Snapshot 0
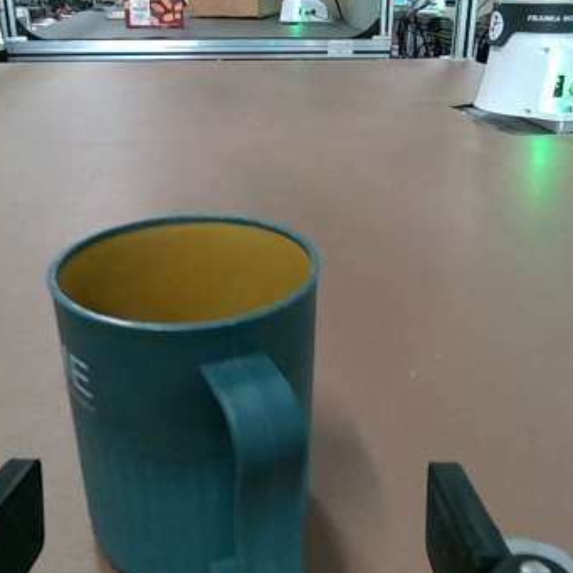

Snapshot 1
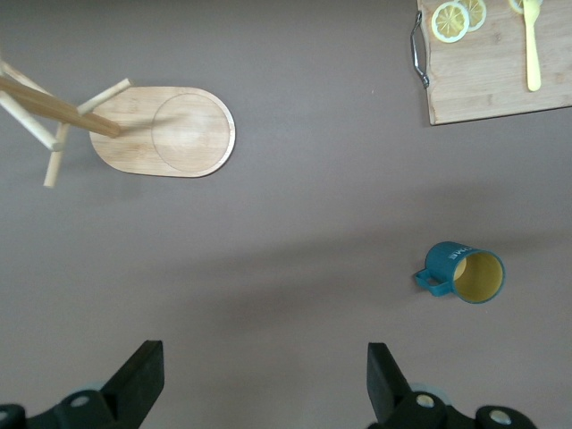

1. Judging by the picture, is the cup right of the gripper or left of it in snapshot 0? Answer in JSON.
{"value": "left"}
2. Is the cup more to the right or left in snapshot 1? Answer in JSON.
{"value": "right"}
